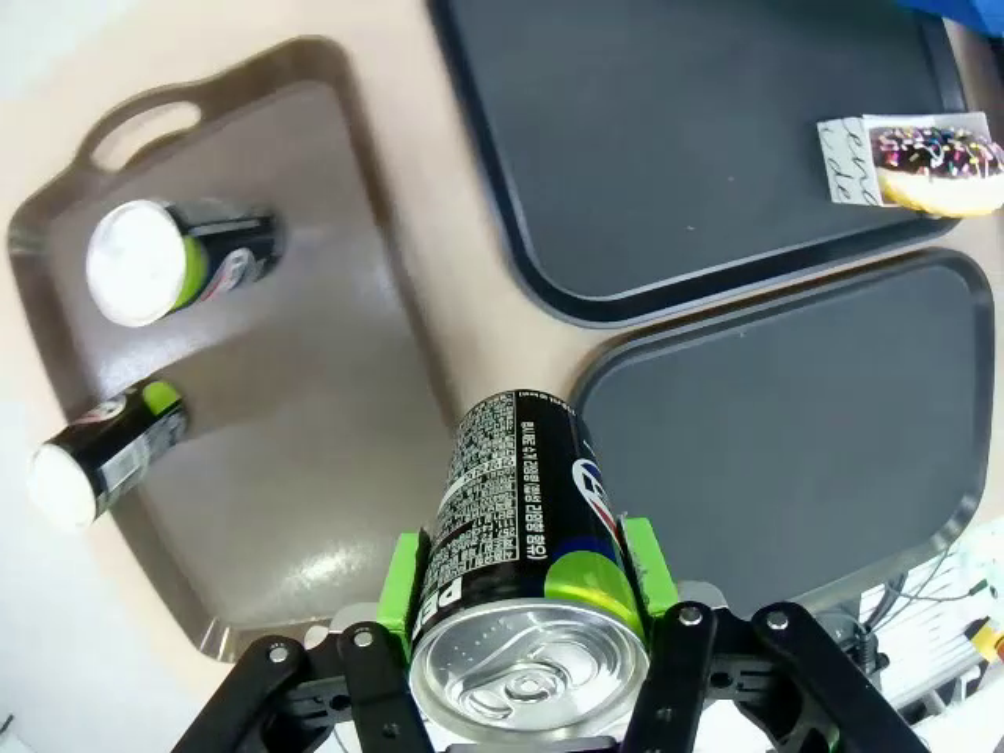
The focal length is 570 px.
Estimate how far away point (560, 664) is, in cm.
10.4
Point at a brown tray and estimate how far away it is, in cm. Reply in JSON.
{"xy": [262, 526], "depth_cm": 37.6}
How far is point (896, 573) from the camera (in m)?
0.394
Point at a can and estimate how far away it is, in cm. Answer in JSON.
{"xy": [527, 647], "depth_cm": 10.2}
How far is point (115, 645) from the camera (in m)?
0.435
